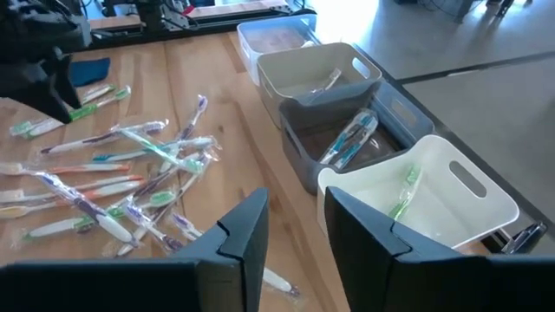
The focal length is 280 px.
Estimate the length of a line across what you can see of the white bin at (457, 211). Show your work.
Physical size ≈ 21.7 cm
Edges: (318, 178), (511, 198)
Size in the image = √((511 - 318)² + (198 - 178)²) = 194 px
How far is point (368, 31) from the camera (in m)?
2.582
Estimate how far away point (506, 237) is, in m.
0.349
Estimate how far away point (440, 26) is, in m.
2.672
